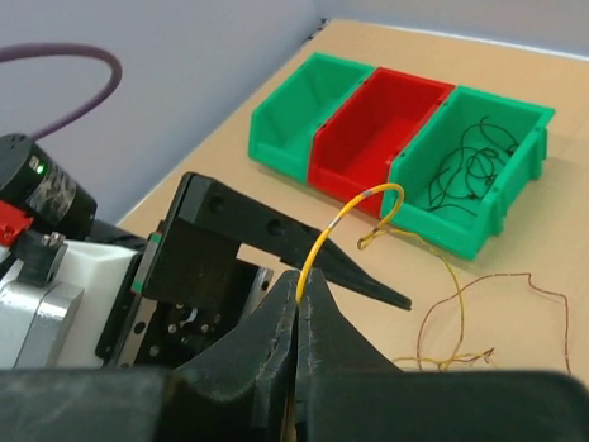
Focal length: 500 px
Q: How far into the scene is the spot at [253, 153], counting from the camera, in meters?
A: About 0.708 meters.
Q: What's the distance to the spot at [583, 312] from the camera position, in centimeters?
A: About 45.8 centimeters.
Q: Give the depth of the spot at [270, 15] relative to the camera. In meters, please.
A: About 0.893 meters.
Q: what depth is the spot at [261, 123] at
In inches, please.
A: About 27.6 inches.
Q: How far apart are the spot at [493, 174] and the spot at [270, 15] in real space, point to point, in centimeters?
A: About 52.1 centimeters.
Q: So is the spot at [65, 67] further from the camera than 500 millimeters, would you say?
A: Yes.
